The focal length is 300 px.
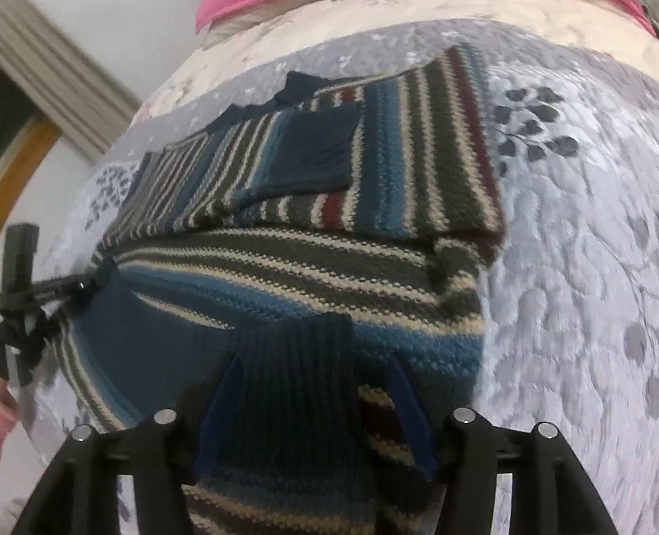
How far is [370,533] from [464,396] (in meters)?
0.076

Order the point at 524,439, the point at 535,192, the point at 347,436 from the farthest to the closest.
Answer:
the point at 535,192 > the point at 347,436 > the point at 524,439

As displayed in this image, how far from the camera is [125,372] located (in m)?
0.217

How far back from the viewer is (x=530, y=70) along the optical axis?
18.3cm

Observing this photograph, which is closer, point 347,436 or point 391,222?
point 347,436

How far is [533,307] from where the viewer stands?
124mm

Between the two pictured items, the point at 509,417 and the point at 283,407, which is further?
the point at 283,407

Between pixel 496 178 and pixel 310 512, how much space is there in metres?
0.197

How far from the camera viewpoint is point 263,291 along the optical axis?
0.202 m

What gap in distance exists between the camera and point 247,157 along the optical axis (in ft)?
0.912

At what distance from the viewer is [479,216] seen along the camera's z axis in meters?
0.139

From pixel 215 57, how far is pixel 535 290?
87.1 cm

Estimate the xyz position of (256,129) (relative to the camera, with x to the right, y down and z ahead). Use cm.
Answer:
(-7.6, -14.8, 29.3)

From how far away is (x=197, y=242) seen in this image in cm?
27.2

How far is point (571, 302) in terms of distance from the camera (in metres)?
0.115

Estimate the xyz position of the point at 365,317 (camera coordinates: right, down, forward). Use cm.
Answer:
(1.9, 2.6, 15.9)

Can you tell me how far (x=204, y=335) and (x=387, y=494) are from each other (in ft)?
0.534

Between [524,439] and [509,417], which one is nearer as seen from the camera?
[524,439]

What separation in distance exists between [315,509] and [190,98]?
2.328ft

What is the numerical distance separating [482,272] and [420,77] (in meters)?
0.176

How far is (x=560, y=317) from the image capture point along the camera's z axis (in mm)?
115

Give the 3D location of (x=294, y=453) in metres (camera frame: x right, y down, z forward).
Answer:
(-0.016, 0.090, 0.127)

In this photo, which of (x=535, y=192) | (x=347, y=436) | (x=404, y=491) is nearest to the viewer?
(x=404, y=491)
